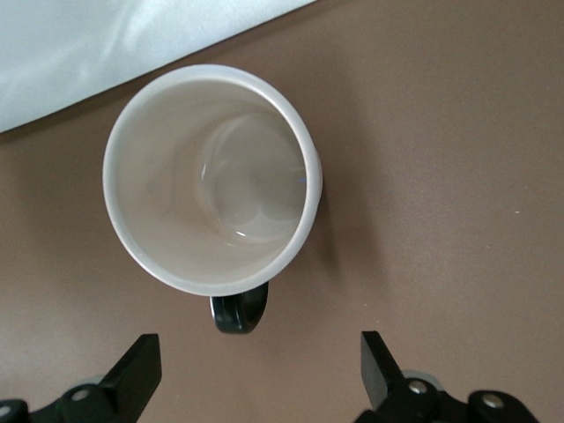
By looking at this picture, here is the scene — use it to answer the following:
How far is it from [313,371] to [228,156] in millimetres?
156

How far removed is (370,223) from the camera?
214 millimetres

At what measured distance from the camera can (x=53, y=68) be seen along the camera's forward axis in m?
0.239

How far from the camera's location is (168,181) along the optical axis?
20.0 cm

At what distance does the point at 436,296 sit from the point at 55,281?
277 mm

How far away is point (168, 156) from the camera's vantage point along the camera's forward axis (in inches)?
7.72

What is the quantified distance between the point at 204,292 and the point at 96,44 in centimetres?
19.5

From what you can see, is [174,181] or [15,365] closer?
[174,181]

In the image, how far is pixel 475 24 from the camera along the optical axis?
7.51 inches

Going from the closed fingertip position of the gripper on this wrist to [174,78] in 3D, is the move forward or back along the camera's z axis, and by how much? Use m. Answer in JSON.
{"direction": "back", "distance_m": 0.020}

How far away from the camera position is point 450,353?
213 mm

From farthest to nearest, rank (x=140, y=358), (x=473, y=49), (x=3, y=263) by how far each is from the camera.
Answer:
(x=3, y=263) → (x=473, y=49) → (x=140, y=358)

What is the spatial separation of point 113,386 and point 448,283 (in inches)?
7.33

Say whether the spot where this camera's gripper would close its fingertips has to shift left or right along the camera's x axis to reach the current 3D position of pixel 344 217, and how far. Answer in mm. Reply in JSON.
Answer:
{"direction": "right", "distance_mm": 49}

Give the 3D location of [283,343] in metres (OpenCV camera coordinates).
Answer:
(-0.001, 0.089, 0.233)

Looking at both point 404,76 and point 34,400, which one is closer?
point 404,76

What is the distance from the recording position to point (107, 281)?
25.3 cm

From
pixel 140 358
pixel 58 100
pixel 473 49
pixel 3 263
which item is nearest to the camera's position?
pixel 140 358

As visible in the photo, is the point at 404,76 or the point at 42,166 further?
the point at 42,166

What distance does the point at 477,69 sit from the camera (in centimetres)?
19.3

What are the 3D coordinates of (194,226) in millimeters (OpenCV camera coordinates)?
(-55, 8, 208)

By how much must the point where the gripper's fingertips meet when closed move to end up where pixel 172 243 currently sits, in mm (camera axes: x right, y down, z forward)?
(-47, -44, 11)

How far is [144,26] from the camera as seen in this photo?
0.223 meters

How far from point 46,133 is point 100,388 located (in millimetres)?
215

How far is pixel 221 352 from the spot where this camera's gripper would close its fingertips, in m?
0.094

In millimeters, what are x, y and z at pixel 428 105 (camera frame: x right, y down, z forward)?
(85, -63, 200)

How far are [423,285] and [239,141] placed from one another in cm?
14.8
